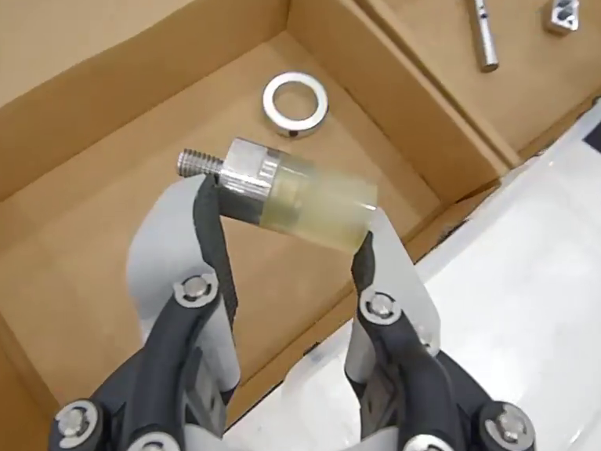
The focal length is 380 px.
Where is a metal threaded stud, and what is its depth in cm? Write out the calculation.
Location: (278, 188)
Edges: (178, 158), (369, 222)
Apparent span = √((369 − 178)² + (222 − 158)²) = 201 px
True span ≈ 6.8 cm
Depth = focal length × true span ÷ apparent span = 380 × 6.8 ÷ 201 = 12.9 cm
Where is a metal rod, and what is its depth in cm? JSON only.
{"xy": [476, 3], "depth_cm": 33.5}
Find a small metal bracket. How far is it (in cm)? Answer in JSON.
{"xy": [562, 13], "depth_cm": 33.9}
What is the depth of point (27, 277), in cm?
23.9
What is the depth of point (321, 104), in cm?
28.4
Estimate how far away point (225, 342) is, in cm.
9.2
